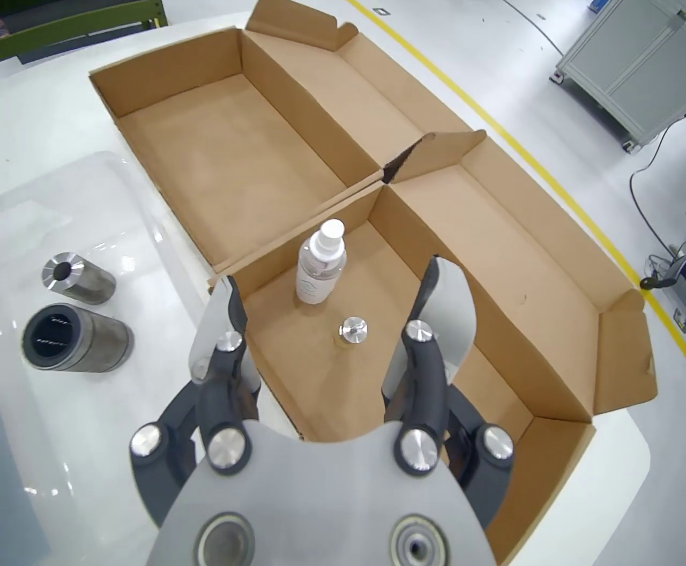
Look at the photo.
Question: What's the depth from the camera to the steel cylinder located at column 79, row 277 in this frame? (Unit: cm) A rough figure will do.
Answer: Looks like 22cm.

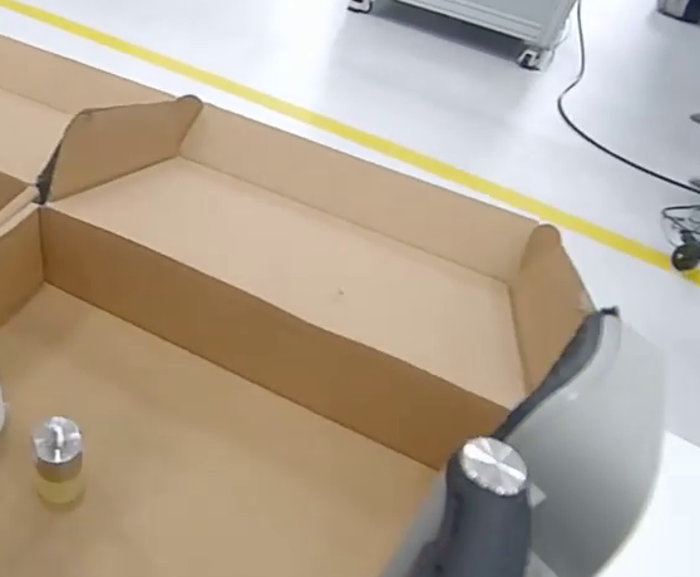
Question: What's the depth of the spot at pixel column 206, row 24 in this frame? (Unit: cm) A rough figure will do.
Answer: Looks like 225cm.

